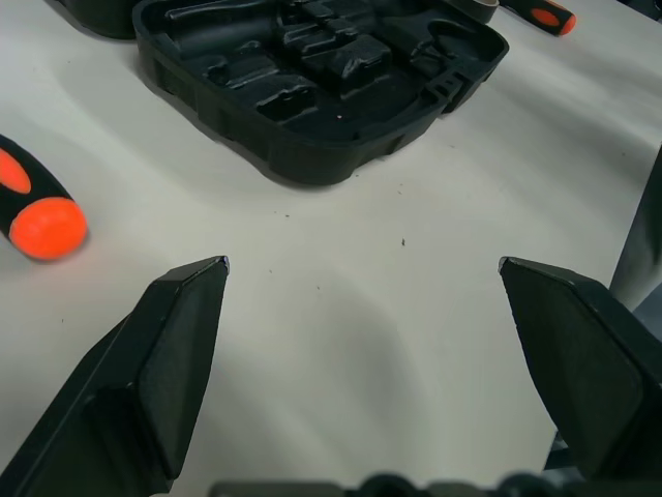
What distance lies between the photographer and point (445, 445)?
13.4cm

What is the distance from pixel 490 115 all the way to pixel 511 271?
0.706ft

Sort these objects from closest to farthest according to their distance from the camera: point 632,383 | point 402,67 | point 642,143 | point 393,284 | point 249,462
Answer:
point 632,383 < point 249,462 < point 393,284 < point 402,67 < point 642,143

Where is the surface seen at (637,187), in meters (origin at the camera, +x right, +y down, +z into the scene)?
(0.212, -0.043, 0.277)

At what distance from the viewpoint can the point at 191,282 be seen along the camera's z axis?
80 millimetres

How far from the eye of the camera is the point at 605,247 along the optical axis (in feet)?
0.740

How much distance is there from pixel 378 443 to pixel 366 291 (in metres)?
0.056

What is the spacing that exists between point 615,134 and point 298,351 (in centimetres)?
32.5

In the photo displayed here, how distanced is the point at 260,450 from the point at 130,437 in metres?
0.064

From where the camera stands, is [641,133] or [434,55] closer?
[434,55]

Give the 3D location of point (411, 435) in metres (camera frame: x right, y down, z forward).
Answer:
(0.026, 0.061, 0.133)

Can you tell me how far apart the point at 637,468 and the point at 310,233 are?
0.129 m

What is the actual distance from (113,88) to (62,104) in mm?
24

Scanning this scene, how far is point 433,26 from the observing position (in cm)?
29.4

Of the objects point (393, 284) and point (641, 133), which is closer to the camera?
point (393, 284)

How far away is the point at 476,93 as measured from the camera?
29.1 centimetres

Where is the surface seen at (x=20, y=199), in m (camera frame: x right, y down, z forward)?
(-0.098, -0.016, 0.126)

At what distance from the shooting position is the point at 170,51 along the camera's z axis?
18.0cm

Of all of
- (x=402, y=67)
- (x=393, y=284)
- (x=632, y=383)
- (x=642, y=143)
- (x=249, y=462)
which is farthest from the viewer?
(x=642, y=143)

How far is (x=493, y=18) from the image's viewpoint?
16.25 inches

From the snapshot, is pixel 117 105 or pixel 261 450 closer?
pixel 261 450

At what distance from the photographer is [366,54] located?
0.776 feet

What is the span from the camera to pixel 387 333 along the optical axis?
0.153m
